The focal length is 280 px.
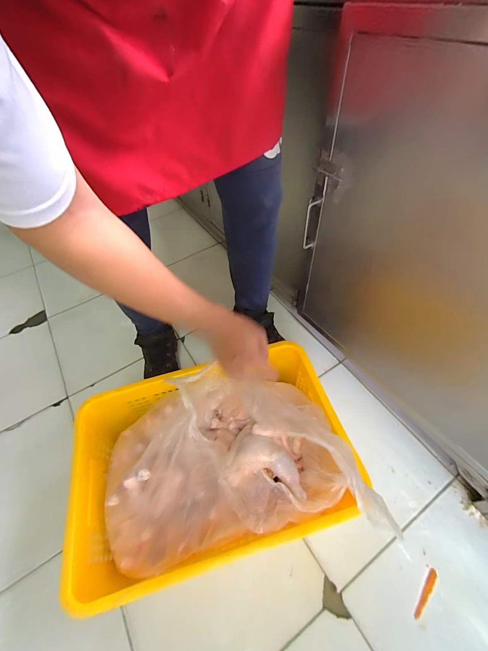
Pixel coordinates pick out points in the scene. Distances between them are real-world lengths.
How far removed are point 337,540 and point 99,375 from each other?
849 mm

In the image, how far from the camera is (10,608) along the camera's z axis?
24.05 inches

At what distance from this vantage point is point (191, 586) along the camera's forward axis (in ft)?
1.98

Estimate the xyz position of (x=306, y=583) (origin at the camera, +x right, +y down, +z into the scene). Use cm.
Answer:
(13.3, 55.0, 58.9)

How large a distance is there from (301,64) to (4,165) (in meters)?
0.60

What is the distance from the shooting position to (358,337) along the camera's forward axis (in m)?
0.71

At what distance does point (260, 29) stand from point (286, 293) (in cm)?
62.7

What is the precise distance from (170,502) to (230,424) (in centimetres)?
19.4

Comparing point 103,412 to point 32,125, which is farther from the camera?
point 103,412

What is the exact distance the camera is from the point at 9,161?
209mm

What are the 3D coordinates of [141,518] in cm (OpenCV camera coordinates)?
(-18.6, 34.8, 50.0)

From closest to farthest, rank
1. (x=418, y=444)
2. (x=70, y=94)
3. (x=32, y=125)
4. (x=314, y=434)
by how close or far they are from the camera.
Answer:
(x=32, y=125) → (x=70, y=94) → (x=314, y=434) → (x=418, y=444)

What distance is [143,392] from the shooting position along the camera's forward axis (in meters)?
0.64

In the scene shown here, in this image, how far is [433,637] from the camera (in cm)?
53.0

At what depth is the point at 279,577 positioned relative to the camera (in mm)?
603

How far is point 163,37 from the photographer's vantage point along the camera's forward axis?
13.26 inches

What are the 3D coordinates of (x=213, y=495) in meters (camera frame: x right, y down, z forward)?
(-0.056, 0.319, 0.518)

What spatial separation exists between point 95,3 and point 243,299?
0.56 m

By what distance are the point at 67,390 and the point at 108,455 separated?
0.39 meters

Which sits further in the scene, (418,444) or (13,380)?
(13,380)

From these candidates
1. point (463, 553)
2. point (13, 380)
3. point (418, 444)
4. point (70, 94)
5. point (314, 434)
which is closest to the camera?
point (70, 94)

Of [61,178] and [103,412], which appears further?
[103,412]

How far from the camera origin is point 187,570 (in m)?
0.43
